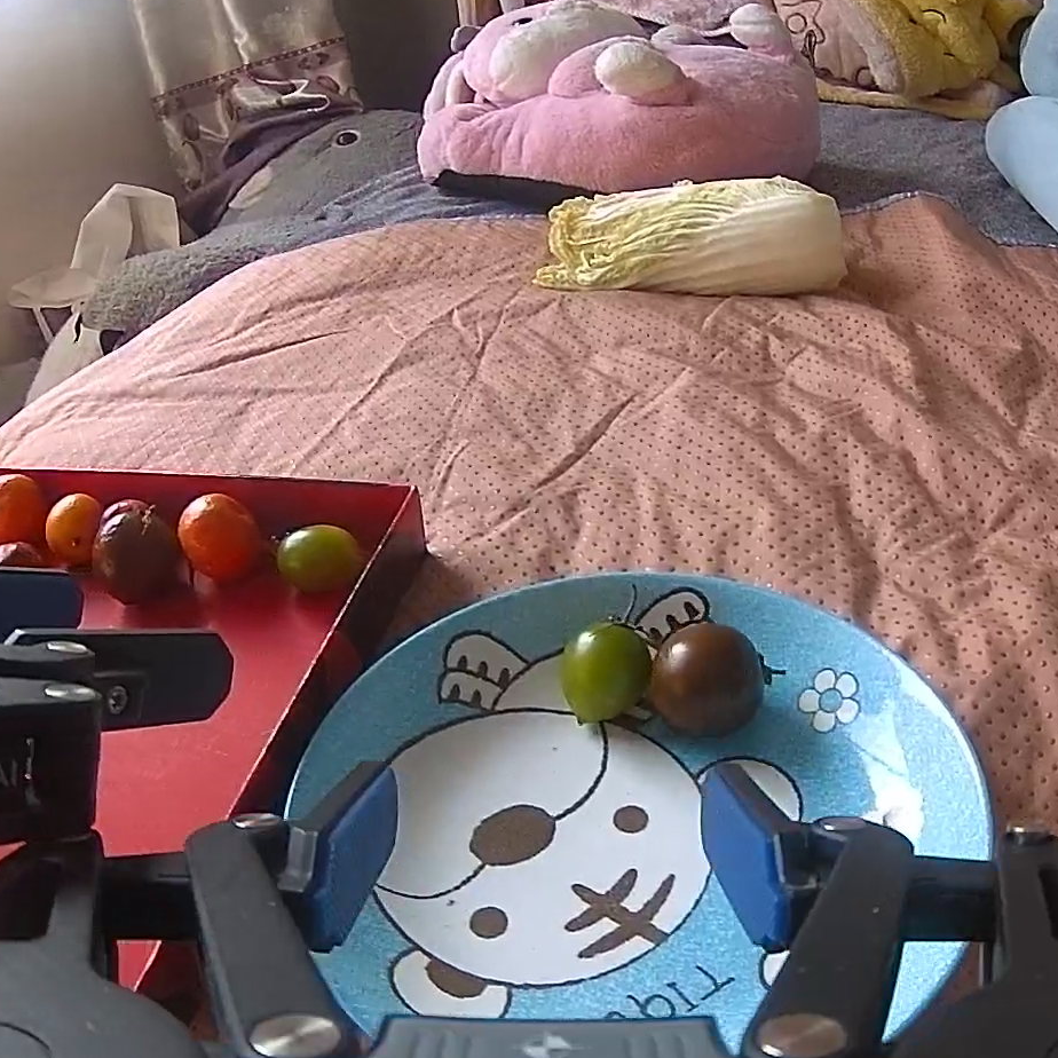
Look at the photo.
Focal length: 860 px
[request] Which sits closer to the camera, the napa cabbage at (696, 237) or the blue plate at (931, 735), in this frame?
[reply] blue plate
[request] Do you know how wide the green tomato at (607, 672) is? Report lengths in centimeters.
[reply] 3.4
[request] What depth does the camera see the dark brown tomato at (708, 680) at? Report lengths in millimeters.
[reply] 269
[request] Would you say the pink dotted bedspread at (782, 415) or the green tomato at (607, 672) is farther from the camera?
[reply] pink dotted bedspread
